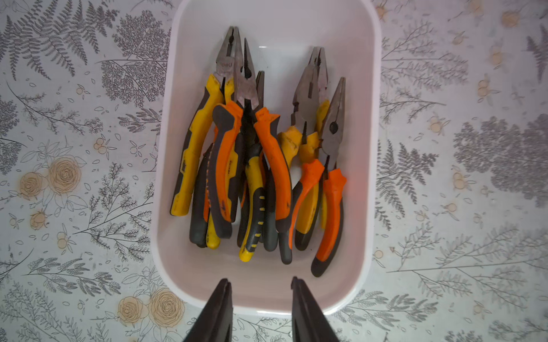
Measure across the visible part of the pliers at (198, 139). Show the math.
Actual size ≈ 16.5 cm
Endpoints: (171, 214), (238, 34)
Size in the image = √((238 − 171)² + (214 − 34)²) = 192 px
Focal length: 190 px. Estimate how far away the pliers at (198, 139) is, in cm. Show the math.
Depth = focal length × actual size / size in the image = 190 × 16.5 / 192 = 16.3 cm
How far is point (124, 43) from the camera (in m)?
0.22
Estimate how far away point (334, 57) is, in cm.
19.8
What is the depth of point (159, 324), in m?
0.20
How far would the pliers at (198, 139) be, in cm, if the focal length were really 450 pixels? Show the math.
Depth = focal length × actual size / size in the image = 450 × 16.5 / 192 = 38.7 cm
